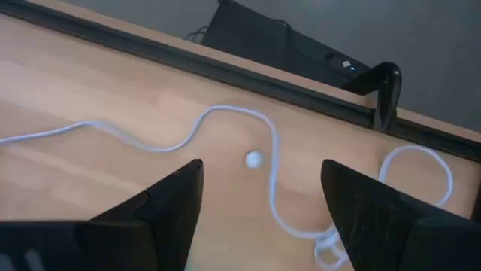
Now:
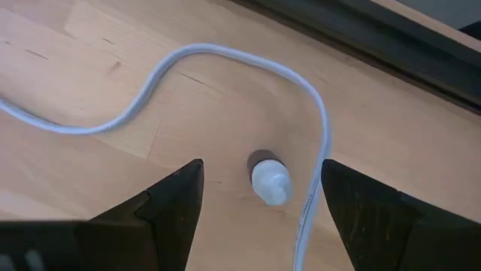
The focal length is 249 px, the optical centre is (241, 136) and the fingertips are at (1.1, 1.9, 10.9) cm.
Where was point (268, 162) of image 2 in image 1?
[253, 152]
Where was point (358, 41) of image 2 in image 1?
[289, 98]
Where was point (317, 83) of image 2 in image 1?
[271, 118]
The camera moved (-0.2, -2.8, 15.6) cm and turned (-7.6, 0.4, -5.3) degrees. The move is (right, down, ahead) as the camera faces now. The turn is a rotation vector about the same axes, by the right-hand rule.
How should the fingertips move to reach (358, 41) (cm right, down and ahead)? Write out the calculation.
In image 1: (289, 98)
Lens distortion: small
Without the rotation = (289, 98) rotated by (7.6, -0.4, 5.3) degrees = (293, 68)
Parallax in x = 293 - 358 = -65 px
Pixels from centre = 293 - 241 = 52 px
Depth = (focal length * move right - pixels from centre * move ahead) / parallax = (249 * (-0.2) - 52 * 15.6) / (-65) = (-49.8 - 811.2) / (-65) = -861 / (-65) = 13.2 cm
Right of the camera = (x - centre x) * depth / focal length = (358 - 241) * 13.2 / 249 = 6.2 cm
Down from the camera = (y - centre y) * depth / focal length = (41 - 136) * 13.2 / 249 = -5.0 cm
Offset = (right, down, depth) - fingertips = (6.2, -5.0, 13.2) - (1.1, 1.9, 10.9) = (5.1, -6.9, 2.3) cm
Is that point where the fingertips would close? no
